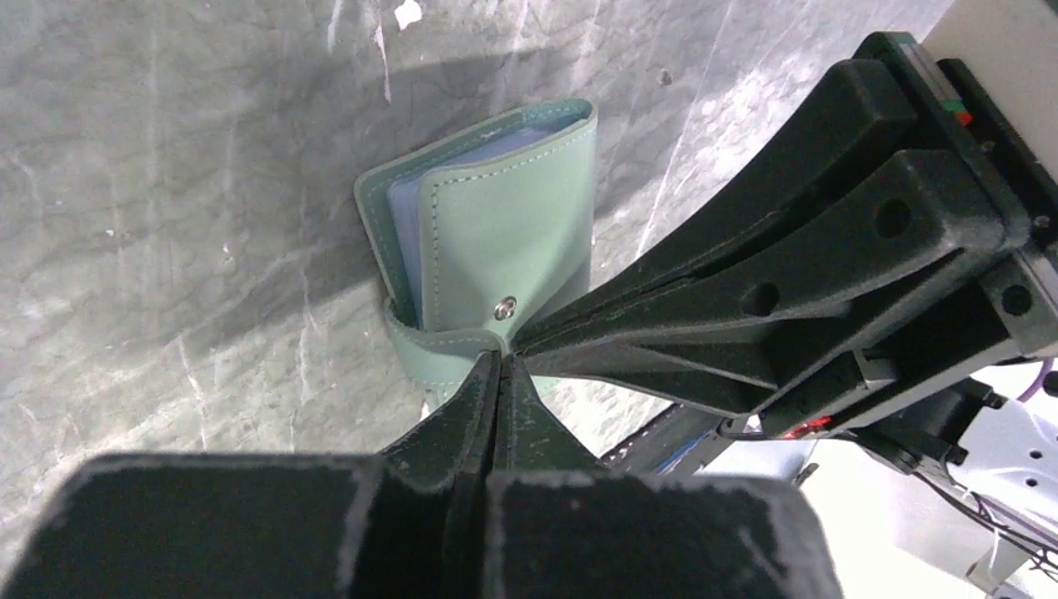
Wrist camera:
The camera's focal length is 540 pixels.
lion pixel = Not in the image
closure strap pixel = (432, 340)
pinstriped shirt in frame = No
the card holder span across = 6.9 centimetres
